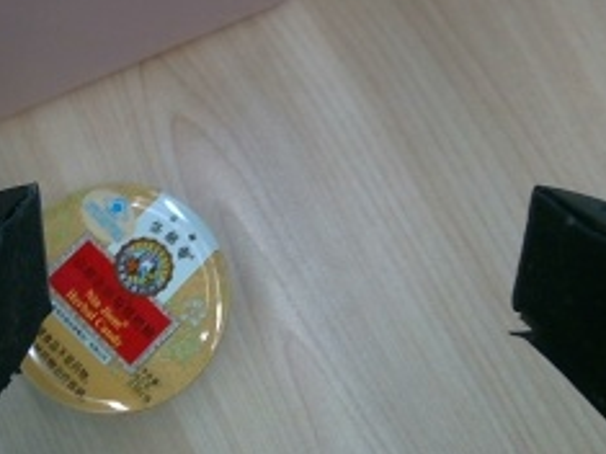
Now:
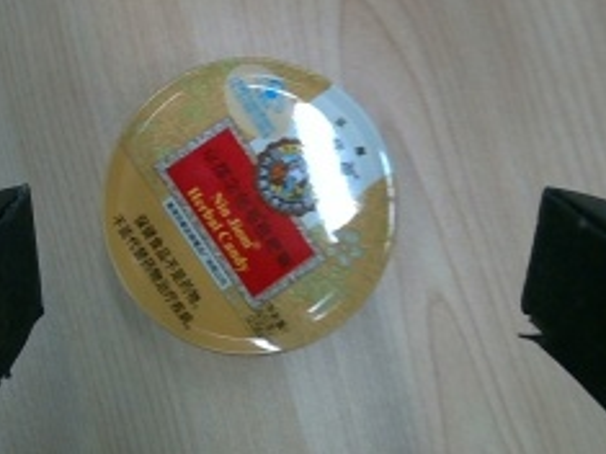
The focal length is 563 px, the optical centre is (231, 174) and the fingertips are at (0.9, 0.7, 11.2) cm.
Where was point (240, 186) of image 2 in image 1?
[105, 281]
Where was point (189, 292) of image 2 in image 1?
[79, 371]
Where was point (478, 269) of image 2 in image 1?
[320, 308]
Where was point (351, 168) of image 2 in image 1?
[187, 251]
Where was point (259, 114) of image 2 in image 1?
[110, 225]
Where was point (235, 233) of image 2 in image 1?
[107, 318]
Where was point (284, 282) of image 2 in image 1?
[152, 348]
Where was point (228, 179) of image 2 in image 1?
[95, 278]
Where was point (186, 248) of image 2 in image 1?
[71, 338]
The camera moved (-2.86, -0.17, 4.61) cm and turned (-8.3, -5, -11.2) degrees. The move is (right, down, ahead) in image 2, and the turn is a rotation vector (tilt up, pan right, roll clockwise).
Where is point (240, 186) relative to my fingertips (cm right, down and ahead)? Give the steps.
In image 1: (105, 281)
Lens distortion: small
Corrected for the turn = (105, 281) rotated by (8.3, 5, 11.2) degrees = (147, 177)
Shift in x = 147 - 240 = -93 px
Pixels from centre = 147 - 231 = -84 px
Depth = (focal length * move right - pixels from centre * move ahead) / shift = (563 * (-2.86) - (-84) * 4.61) / (-93) = (-1610.18 - (-387.24)) / (-93) = -1222.94 / (-93) = 13.1 cm
Right of the camera = (x - centre x) * depth / focal length = (240 - 231) * 13.1 / 563 = 0.2 cm
Down from the camera = (y - centre y) * depth / focal length = (186 - 174) * 13.1 / 563 = 0.3 cm
From the fingertips = (right, down, depth) - fingertips = (0.2, 0.3, 13.1) - (0.9, 0.7, 11.2) = (-0.7, -0.4, 1.9) cm
Between the fingers? no
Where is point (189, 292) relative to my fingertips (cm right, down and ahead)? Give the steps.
In image 1: (79, 371)
Lens distortion: small
Corrected for the turn = (79, 371) rotated by (8.3, 5, 11.2) degrees = (109, 254)
Shift in x = 109 - 189 = -80 px
Pixels from centre = 109 - 231 = -122 px
Depth = (focal length * move right - pixels from centre * move ahead) / shift = (563 * (-2.86) - (-122) * 4.61) / (-80) = (-1610.18 - (-562.42)) / (-80) = -1047.76 / (-80) = 13.1 cm
Right of the camera = (x - centre x) * depth / focal length = (189 - 231) * 13.1 / 563 = -1.0 cm
Down from the camera = (y - centre y) * depth / focal length = (292 - 174) * 13.1 / 563 = 2.7 cm
From the fingertips = (right, down, depth) - fingertips = (-1.0, 2.7, 13.1) - (0.9, 0.7, 11.2) = (-1.9, 2.0, 1.9) cm
Between the fingers? no
